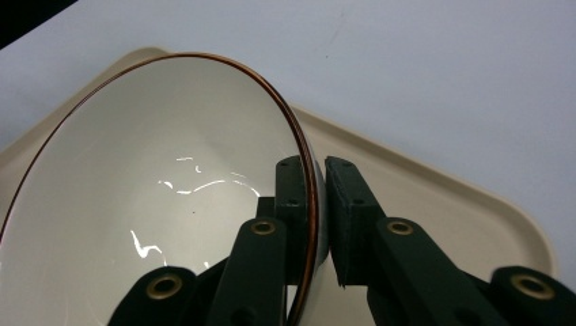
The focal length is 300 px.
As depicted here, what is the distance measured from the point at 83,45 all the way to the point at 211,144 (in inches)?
13.51

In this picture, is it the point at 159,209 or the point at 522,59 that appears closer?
the point at 159,209

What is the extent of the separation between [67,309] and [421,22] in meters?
0.33

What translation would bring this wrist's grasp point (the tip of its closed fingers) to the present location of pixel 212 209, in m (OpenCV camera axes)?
(-0.043, 0.015, 0.021)

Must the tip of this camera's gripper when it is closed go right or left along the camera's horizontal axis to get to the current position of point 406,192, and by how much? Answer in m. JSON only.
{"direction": "right", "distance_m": 0.068}

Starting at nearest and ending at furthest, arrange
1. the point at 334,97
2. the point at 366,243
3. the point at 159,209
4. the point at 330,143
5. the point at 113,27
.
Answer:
the point at 366,243
the point at 159,209
the point at 330,143
the point at 334,97
the point at 113,27

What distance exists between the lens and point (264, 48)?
29.3cm

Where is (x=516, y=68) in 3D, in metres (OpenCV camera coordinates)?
(0.180, -0.074, 0.230)

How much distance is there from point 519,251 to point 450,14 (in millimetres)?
223

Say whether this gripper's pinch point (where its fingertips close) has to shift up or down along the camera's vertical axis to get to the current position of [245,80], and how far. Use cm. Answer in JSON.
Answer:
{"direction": "up", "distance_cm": 3.2}

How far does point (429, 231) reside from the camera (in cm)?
17.4

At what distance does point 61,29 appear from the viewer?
38.2cm

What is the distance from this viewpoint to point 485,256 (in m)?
0.16

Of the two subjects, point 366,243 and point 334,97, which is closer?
point 366,243

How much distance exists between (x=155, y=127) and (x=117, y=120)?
13 millimetres

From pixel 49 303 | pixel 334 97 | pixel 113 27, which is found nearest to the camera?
pixel 49 303

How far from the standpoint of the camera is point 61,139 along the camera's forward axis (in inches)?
4.16

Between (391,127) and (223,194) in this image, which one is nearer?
(223,194)

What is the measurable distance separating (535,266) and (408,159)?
0.282 ft

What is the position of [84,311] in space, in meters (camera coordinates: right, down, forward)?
(-0.075, 0.055, 0.108)

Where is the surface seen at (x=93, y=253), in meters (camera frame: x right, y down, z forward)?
(-0.078, 0.036, 0.117)

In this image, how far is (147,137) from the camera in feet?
0.38

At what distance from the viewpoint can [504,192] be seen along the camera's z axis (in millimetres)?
181

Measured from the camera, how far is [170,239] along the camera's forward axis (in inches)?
5.21

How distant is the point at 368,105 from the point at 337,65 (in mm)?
54

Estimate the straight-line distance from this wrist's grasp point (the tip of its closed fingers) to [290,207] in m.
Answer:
0.04

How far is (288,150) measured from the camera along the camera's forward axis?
102 mm
